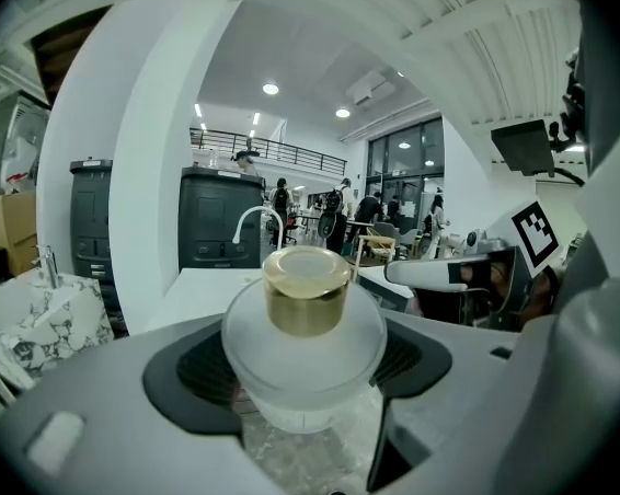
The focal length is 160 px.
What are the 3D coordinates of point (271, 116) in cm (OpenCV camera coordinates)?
(-139.2, -473.1, 485.4)

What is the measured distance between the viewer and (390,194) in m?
5.200

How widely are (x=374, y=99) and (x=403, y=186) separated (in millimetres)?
3059

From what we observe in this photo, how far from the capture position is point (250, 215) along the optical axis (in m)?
1.020

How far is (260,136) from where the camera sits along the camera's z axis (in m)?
5.222

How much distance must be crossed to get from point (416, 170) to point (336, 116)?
11.726 feet

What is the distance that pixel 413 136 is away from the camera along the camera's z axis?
165.33 inches

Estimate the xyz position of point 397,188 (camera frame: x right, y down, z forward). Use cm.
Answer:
(291.0, -190.5, 494.8)

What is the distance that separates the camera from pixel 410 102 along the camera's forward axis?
3415mm

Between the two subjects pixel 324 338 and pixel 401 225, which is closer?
pixel 324 338

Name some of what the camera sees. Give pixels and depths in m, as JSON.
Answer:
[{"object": "cap", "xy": [307, 289], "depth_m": 0.071}]

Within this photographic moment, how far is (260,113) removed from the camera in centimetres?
457.4

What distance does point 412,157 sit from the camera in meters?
4.365

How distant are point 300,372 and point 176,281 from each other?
0.760m

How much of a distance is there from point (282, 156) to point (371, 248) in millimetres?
5358

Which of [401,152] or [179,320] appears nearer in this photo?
[179,320]

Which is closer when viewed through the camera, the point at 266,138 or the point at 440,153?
the point at 440,153

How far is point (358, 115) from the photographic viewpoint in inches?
195.76
